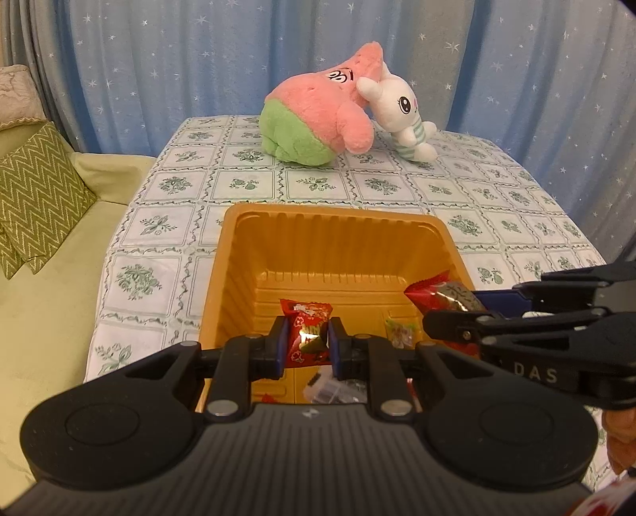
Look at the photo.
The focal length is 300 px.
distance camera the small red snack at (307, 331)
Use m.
0.147 metres
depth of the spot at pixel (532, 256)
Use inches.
13.9 inches
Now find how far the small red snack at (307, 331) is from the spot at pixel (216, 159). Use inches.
15.0 inches
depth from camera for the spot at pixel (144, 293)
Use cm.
25.9 centimetres
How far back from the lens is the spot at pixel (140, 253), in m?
0.293 metres
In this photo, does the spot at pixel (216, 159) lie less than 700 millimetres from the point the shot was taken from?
yes
